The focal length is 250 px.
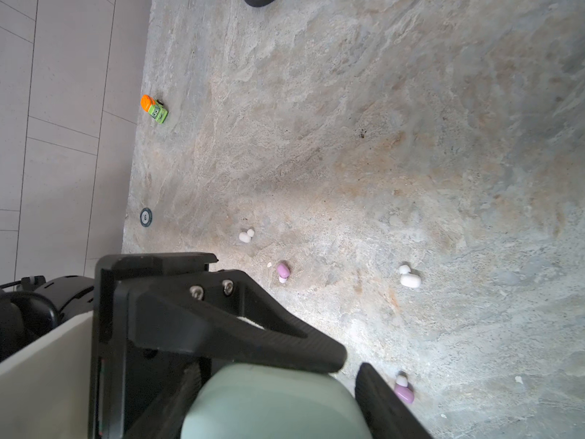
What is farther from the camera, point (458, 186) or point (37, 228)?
point (37, 228)

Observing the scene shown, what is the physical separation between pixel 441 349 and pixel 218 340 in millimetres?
297

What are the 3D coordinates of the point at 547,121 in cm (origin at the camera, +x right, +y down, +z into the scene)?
(24.3, -8.7, 26.5)

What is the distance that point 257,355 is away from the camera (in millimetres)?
82

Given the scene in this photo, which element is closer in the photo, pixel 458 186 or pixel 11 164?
pixel 458 186

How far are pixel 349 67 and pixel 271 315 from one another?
34.6 centimetres

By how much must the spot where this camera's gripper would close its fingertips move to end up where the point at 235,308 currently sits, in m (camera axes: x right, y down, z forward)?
(-0.021, -0.014, 0.032)

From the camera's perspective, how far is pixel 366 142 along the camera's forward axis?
1.103 feet

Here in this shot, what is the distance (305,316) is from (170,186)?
1.206 feet

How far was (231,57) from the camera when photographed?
17.63 inches

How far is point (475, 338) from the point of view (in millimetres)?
273

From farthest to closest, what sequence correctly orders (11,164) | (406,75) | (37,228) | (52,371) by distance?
(37,228)
(11,164)
(406,75)
(52,371)

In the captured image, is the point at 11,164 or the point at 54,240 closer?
the point at 11,164

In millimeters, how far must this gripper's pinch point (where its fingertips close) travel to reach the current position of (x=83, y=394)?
80

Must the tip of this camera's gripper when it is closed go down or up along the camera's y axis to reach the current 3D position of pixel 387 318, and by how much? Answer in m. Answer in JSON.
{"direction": "down", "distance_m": 0.060}

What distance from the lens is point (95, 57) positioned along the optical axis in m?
0.54

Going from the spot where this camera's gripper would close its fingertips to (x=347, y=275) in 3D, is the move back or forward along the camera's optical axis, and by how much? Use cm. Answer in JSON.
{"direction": "forward", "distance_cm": 24.5}

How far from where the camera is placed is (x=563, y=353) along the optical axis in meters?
0.24

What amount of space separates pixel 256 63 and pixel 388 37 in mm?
202

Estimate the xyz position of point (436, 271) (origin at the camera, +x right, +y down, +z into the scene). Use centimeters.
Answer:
(16.3, 5.7, 29.2)

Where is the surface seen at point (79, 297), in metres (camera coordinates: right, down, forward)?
(-0.138, 0.047, 0.145)

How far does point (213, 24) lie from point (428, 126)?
1.384 feet

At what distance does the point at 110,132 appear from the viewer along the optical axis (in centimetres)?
57.7

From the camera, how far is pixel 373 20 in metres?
0.34

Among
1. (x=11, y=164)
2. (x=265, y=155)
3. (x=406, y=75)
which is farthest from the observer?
(x=11, y=164)

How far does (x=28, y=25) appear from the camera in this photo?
0.44 m

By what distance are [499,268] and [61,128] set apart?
2.542ft
